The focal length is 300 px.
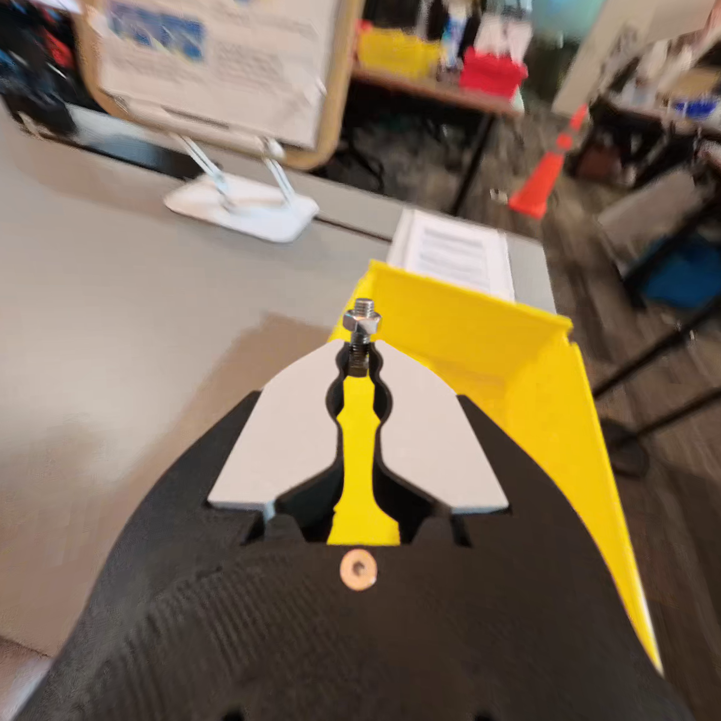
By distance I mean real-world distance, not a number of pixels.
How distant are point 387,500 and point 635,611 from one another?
0.185 meters

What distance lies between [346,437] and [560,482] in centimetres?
18.0

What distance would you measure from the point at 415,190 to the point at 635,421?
2.182m

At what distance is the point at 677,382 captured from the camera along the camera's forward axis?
1542mm

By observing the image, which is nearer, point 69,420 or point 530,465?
point 530,465

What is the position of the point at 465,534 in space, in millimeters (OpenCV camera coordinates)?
(21, 35, 60)

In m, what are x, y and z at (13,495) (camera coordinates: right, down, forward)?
(-0.264, 0.103, 0.230)

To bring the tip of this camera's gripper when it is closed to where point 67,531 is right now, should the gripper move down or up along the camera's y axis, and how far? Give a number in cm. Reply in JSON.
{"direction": "down", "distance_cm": 13.2}

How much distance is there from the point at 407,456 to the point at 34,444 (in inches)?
13.36

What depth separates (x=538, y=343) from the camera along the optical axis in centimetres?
32.4

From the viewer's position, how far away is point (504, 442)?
8.1cm

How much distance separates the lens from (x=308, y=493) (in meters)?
0.068

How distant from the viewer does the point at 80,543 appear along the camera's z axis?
8.61 inches

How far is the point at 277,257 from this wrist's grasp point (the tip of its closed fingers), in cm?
37.6

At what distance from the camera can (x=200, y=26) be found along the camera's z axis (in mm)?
347

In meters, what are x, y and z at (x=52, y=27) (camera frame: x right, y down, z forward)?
(-1.671, -1.806, 1.643)

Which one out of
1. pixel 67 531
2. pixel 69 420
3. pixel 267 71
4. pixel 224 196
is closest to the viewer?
pixel 67 531

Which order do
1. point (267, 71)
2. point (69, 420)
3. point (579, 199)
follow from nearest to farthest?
point (69, 420), point (267, 71), point (579, 199)

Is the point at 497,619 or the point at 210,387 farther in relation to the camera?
the point at 210,387

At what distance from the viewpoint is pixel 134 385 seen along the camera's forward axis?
0.984 ft

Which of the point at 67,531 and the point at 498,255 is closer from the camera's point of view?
the point at 67,531

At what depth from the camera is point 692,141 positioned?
10.467 feet

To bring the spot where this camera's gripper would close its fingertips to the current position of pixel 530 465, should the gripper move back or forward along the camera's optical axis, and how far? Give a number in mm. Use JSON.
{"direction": "back", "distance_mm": 71}

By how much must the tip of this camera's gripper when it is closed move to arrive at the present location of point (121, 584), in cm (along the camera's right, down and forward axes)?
(-4.0, 4.5, -9.4)

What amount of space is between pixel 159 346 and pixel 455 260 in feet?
1.551

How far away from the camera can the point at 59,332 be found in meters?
0.325

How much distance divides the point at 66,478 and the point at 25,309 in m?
0.225
